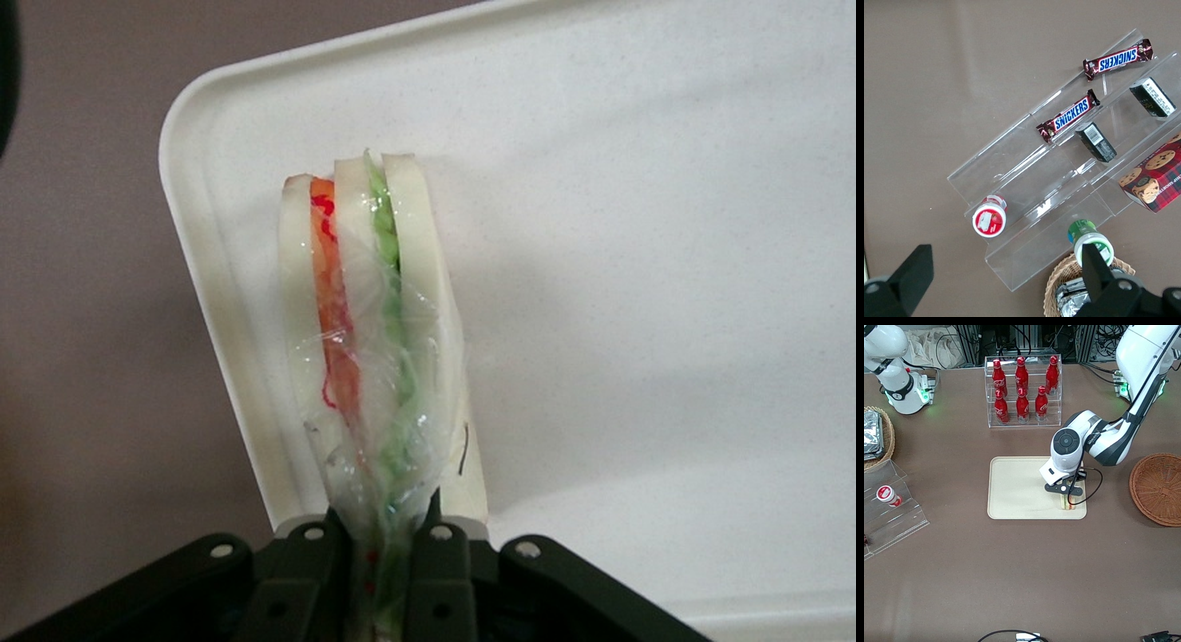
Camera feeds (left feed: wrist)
- Along the viewing direction, how far away is the sandwich at x=368, y=388? I need it in millimeters.
- 126 millimetres
- I want the one farther from the camera, the spot at pixel x=295, y=504 or the spot at pixel x=93, y=142.
- The spot at pixel x=295, y=504
- Along the camera's viewing axis, how much farther is the spot at pixel x=146, y=316 than the spot at pixel x=581, y=210? I need it in millimeters.
- 31 millimetres
- What's the spatial distance between the spot at pixel x=581, y=210 and the sandwich at x=368, y=388? I need it in millimeters.
- 108 millimetres
